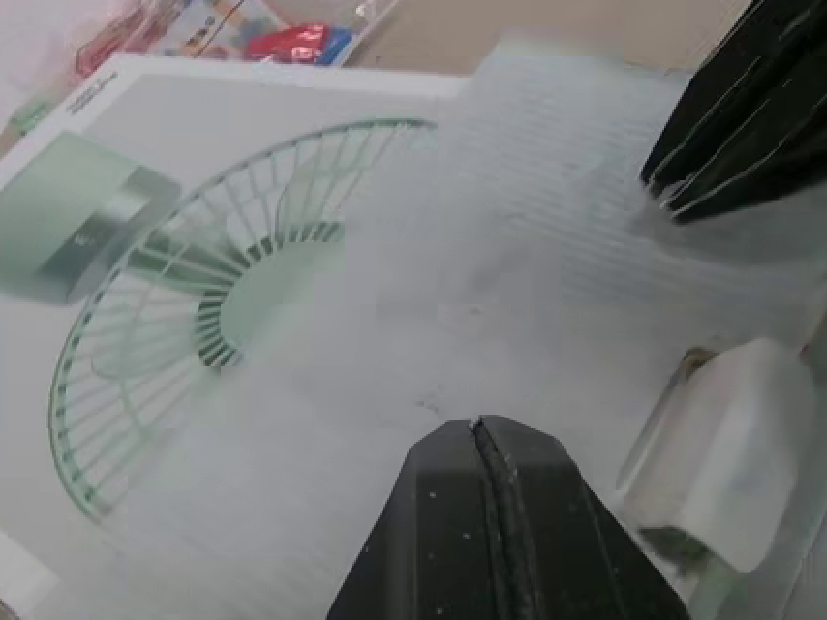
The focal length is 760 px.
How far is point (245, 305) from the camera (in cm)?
15.3
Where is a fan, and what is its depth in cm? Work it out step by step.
Pixel: (177, 310)
Opposite edges: (52, 456), (341, 124)
Size in pixels = √((341 − 52)² + (456 − 124)²) = 440 px
Actual size ≈ 9.8 cm
Depth = focal length × actual size / size in pixels = 760 × 9.8 / 440 = 16.9 cm
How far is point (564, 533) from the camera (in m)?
0.070
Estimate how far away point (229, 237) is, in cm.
16.9
